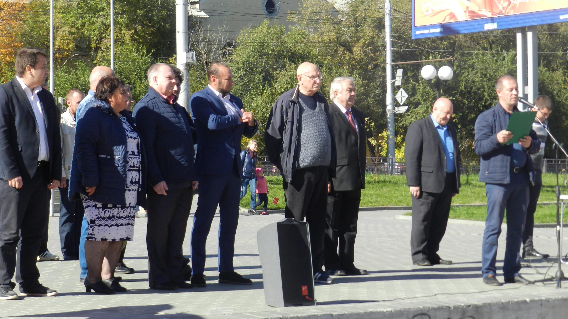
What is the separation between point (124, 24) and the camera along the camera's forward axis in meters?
45.1

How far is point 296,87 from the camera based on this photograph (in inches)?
251

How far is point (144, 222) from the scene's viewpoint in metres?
13.5

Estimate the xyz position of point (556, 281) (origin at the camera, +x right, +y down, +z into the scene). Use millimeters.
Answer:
(2633, 1184, 6016)

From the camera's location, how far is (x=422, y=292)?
5668mm

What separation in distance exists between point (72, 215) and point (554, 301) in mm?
5638

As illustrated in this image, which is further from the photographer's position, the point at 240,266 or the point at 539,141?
the point at 240,266

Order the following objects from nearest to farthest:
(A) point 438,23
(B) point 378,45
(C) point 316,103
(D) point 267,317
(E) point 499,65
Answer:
(D) point 267,317 < (C) point 316,103 < (A) point 438,23 < (E) point 499,65 < (B) point 378,45

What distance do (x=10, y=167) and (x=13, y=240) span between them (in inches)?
25.0

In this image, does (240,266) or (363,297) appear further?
(240,266)

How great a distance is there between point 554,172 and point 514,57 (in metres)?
19.1

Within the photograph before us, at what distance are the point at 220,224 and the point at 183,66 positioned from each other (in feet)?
24.5

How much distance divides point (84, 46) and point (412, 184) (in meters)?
44.9

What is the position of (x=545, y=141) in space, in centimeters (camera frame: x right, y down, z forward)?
(353, -24, 840)

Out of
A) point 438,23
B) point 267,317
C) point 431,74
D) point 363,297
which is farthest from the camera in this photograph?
point 438,23

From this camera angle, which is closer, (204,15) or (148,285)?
(148,285)

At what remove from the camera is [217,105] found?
20.3 ft

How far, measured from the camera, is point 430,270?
7133 millimetres

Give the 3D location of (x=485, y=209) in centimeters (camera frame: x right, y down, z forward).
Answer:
(490, 123, 1511)

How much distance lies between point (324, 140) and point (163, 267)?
1.97 meters

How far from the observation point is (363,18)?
4984 cm

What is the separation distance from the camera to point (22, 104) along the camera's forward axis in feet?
17.4

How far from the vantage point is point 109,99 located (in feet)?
18.4
